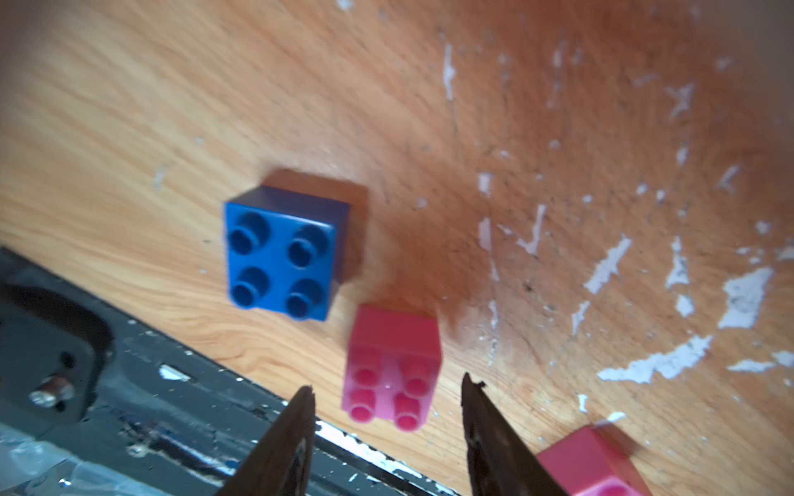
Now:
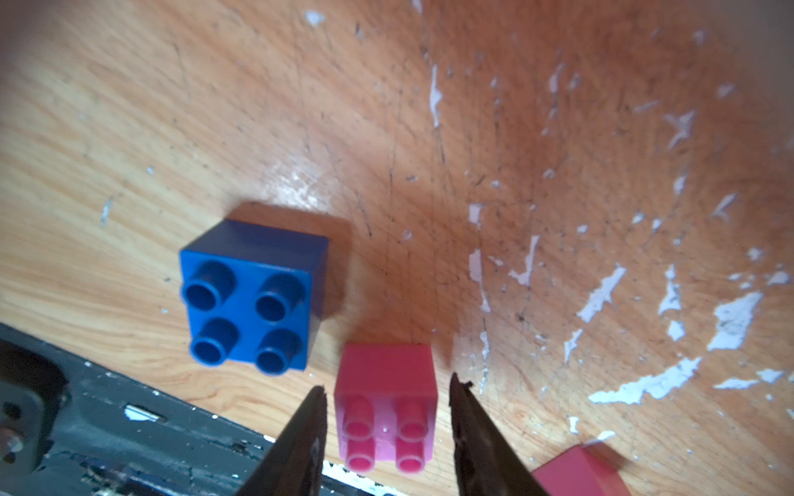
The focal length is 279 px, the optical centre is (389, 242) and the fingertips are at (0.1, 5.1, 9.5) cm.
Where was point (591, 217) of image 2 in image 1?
[596, 187]
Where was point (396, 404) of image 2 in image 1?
[401, 364]
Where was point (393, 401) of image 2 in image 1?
[399, 361]
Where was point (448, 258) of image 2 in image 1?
[459, 225]
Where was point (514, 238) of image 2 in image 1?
[522, 207]
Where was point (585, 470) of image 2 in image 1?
[597, 454]
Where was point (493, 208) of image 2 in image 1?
[502, 178]
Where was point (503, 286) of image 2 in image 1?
[511, 255]
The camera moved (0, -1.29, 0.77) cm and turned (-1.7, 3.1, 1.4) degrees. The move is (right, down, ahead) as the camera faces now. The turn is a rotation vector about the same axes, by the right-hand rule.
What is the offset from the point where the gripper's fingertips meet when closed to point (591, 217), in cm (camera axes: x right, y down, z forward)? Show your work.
In image 1: (596, 187)
Lens distortion: small
Without the rotation = (596, 187) rotated by (1.7, -3.1, -1.4) degrees = (573, 176)
Shift in y = 176 − 217 = -41 px
Pixels from centre = 176 − 242 = -66 px
Depth = (focal length × move down − pixels from centre × move ahead) ÷ shift = (279 × (-1.29) − (-66) × 0.77) ÷ (-41) = (-359.91 − (-50.82)) ÷ (-41) = -309.09 ÷ (-41) = 7.5 cm
Right of the camera = (x − centre x) × depth ÷ focal length = (591 − 389) × 7.5 ÷ 279 = 5.4 cm
Down from the camera = (y − centre y) × depth ÷ focal length = (217 − 242) × 7.5 ÷ 279 = -0.7 cm
Offset = (right, down, depth) − fingertips = (5.4, -0.7, 7.5) − (0.1, 5.1, 9.5) = (5.3, -5.8, -2.0) cm
Would the fingertips close on that exact spot? no
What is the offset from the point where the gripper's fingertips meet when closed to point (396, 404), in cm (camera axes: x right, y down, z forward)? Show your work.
In image 1: (401, 364)
Lens distortion: small
Without the rotation = (401, 364) rotated by (1.7, -3.1, -1.4) degrees = (389, 354)
Shift in y = 354 − 404 = -50 px
Pixels from centre = 354 − 242 = 112 px
Depth = (focal length × move down − pixels from centre × move ahead) ÷ shift = (279 × (-1.29) − 112 × 0.77) ÷ (-50) = (-359.91 − 86.24) ÷ (-50) = -446.15 ÷ (-50) = 8.9 cm
Right of the camera ≈ 0.2 cm
Down from the camera ≈ 4.9 cm
Offset = (right, down, depth) − fingertips = (0.2, 4.9, 8.9) − (0.1, 5.1, 9.5) = (0.1, -0.2, -0.6) cm
Would the fingertips close on that exact spot? yes
